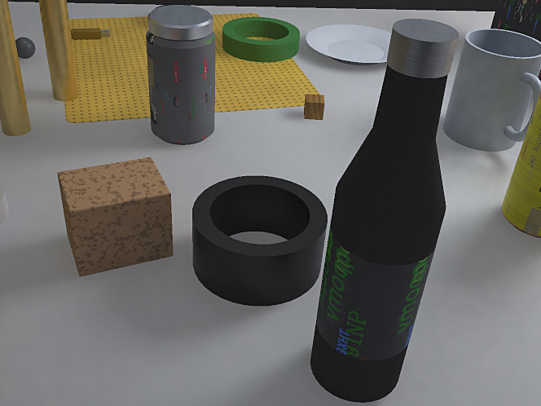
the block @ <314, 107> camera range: 69 centimeters
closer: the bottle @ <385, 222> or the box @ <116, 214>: the bottle
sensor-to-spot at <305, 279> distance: 46 centimeters
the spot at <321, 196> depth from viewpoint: 58 centimeters
